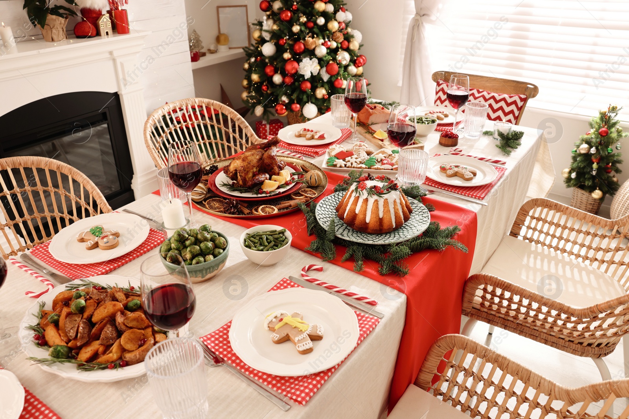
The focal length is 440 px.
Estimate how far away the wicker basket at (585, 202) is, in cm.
302.3
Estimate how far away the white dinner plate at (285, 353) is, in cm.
86.4
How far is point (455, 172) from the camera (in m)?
1.559
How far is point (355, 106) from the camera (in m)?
1.787
